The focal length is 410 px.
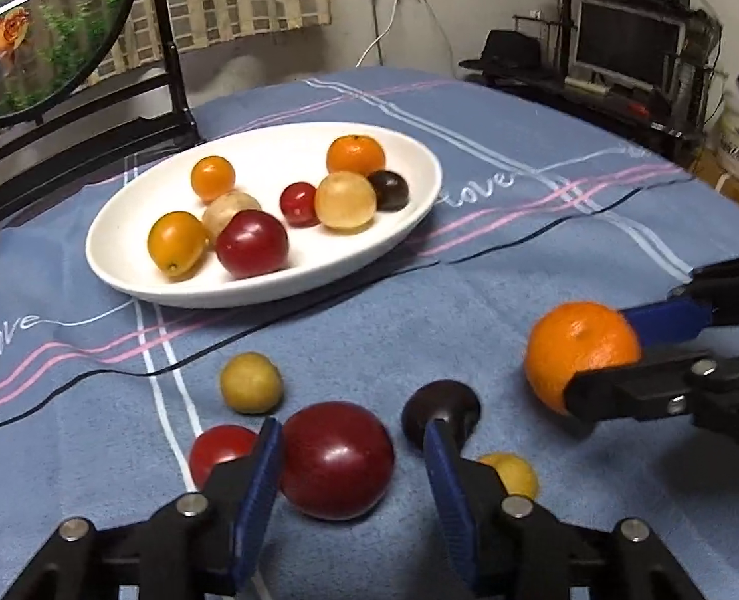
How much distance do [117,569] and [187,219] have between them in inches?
8.08

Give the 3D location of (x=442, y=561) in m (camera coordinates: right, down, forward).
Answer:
(0.026, 0.088, 0.116)

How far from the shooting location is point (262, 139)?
361mm

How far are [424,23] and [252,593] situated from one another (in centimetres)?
146.6

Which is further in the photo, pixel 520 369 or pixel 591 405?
pixel 520 369

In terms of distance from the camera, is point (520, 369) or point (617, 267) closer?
point (520, 369)

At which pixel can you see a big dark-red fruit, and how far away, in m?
(336, 459), 0.117 m

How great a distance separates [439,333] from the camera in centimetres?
19.8

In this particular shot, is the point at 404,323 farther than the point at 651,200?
No

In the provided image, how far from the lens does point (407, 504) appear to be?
13.5 centimetres

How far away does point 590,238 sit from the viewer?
24.9 centimetres

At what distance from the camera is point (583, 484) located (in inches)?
5.21

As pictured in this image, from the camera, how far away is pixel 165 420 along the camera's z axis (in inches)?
6.23

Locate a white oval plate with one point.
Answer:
[140, 274]

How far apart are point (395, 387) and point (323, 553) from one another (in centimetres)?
7.9

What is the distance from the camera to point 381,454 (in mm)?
123

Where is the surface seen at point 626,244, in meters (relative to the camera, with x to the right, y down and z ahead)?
(0.181, -0.042, 0.245)

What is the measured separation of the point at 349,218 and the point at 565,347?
0.156 m

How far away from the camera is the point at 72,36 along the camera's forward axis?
0.941 ft
